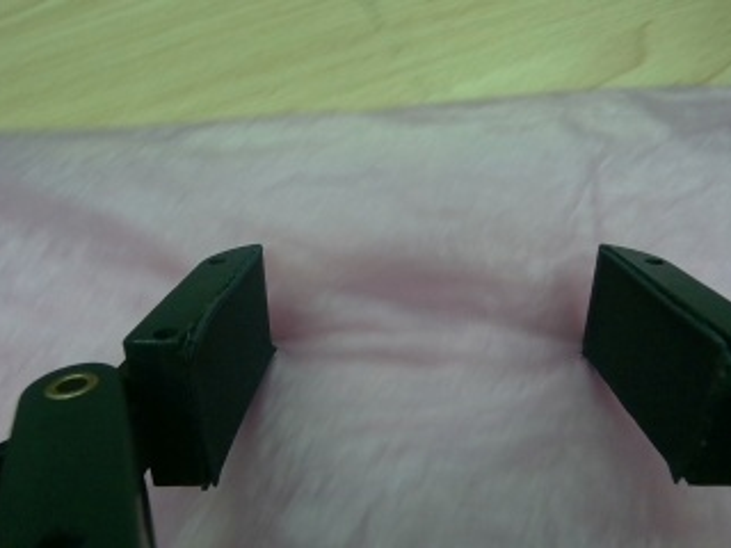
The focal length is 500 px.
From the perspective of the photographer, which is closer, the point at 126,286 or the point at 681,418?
the point at 681,418

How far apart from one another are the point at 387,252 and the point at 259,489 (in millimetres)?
57

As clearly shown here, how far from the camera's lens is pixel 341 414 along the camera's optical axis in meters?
0.10

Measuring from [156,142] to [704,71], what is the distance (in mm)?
152

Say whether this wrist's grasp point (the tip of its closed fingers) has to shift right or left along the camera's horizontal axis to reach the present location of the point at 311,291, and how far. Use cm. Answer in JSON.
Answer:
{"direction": "left", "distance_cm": 2.7}

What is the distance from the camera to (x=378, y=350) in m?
0.11

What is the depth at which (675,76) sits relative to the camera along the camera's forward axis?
0.13 metres

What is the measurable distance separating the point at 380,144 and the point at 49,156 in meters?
0.09

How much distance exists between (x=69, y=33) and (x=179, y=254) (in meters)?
0.09

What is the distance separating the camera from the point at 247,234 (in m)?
0.12

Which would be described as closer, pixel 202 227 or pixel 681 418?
pixel 681 418

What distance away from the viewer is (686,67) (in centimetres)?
13.5

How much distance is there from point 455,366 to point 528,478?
0.03 metres

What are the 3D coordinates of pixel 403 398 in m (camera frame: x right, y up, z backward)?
(0.008, -0.026, -0.103)

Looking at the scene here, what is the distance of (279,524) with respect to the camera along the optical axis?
95 millimetres

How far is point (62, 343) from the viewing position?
0.11m

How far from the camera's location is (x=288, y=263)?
0.381 feet

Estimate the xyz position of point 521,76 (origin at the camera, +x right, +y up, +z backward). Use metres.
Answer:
(0.044, 0.055, -0.136)

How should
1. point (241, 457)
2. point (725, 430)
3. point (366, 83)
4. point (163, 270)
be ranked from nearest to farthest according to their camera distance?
point (725, 430) < point (241, 457) < point (163, 270) < point (366, 83)

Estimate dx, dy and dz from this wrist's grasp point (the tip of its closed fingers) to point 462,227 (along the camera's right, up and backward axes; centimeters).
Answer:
(0.8, 1.9, -0.5)

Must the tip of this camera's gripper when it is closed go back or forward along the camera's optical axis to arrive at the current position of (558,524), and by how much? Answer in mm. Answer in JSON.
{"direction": "back", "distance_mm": 21}

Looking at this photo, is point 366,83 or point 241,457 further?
point 366,83

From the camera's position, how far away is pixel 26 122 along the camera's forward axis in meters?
0.14

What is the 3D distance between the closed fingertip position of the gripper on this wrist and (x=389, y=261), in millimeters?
15

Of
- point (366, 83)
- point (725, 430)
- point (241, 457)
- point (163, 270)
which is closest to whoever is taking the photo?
point (725, 430)

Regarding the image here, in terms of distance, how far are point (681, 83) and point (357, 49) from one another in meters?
0.09

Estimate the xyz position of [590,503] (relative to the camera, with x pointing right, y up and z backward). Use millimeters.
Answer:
(43, -44, -93)
